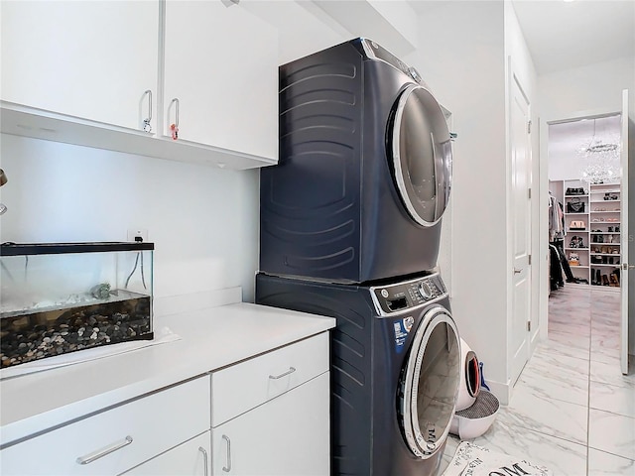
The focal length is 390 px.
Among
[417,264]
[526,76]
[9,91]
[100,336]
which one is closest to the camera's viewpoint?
[9,91]

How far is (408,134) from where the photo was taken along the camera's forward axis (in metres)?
1.53

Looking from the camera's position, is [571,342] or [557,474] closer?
[557,474]

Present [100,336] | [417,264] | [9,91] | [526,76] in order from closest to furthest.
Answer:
[9,91], [100,336], [417,264], [526,76]

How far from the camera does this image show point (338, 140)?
1492 mm

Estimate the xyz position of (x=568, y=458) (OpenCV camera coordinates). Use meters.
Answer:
(1.24, 1.09, 1.92)

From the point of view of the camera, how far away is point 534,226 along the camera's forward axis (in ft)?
12.5

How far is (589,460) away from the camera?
191 cm

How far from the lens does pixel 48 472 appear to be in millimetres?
708

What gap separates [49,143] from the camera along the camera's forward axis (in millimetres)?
1212

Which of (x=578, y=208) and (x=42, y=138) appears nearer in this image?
(x=42, y=138)

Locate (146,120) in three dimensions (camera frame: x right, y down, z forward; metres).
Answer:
(-0.50, -0.34, 1.13)

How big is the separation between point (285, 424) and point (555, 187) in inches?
373

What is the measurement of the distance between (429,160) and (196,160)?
975mm

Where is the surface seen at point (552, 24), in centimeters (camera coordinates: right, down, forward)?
(181, -165, 298)

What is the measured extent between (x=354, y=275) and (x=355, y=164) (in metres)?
0.41

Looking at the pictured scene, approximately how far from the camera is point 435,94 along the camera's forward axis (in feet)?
9.11

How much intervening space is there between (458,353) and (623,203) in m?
2.22

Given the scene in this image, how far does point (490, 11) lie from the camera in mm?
2510

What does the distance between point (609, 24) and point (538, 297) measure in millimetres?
2444

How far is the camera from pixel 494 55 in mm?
2514

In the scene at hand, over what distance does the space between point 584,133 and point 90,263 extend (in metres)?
6.98

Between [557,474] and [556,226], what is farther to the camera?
[556,226]
